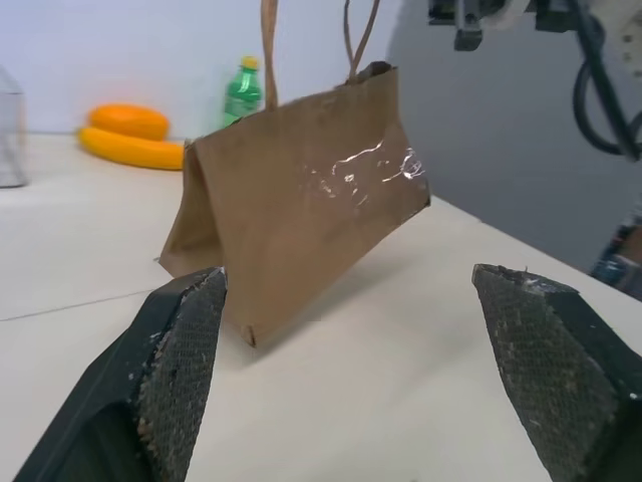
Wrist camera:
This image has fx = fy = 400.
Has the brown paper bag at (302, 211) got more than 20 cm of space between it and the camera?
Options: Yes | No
Yes

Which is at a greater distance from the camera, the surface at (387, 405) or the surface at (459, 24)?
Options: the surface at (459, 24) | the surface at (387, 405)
the surface at (387, 405)

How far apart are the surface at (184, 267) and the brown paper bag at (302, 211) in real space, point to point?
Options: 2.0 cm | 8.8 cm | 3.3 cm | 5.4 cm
8.8 cm

